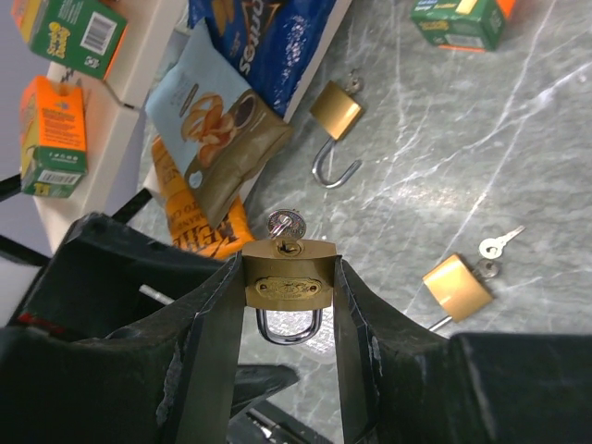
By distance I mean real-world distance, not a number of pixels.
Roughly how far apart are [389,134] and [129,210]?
46.5 centimetres

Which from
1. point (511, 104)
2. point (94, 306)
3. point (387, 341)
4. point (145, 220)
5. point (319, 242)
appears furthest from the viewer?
point (145, 220)

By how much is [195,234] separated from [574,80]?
49.4cm

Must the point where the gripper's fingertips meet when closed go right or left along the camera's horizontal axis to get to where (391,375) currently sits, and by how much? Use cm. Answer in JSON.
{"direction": "right", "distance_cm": 1.7}

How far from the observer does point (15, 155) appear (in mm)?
655

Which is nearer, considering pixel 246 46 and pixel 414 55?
pixel 414 55

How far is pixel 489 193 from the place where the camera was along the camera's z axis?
1.195ft

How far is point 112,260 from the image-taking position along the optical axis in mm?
198

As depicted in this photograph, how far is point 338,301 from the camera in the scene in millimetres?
114

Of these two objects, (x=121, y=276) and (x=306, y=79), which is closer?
(x=121, y=276)

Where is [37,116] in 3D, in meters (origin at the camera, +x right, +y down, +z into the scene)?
(-0.285, -0.112, 0.386)

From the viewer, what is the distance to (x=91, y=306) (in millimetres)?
188

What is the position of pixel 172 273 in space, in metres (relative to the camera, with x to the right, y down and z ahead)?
(-0.073, 0.030, 0.203)

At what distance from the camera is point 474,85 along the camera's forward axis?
0.378 meters

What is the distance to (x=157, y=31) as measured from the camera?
343 millimetres

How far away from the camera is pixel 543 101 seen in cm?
33.9

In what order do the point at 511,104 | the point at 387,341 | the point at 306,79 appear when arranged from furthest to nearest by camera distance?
the point at 306,79
the point at 511,104
the point at 387,341

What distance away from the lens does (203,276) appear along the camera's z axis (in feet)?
0.672

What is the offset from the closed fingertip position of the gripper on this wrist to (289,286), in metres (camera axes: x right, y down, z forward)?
(0.000, 0.007, -0.007)

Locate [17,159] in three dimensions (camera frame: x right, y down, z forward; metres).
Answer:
(-0.522, -0.110, 0.657)

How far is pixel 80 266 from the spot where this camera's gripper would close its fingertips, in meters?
0.119

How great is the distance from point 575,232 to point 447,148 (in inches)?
5.65

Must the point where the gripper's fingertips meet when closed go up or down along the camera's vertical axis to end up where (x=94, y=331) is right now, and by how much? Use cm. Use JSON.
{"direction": "down", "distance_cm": 3.9}

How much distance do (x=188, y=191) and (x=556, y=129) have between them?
19.11 inches

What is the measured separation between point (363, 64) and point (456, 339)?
47.9 cm

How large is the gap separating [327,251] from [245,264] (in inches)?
1.28

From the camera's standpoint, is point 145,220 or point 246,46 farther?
point 145,220
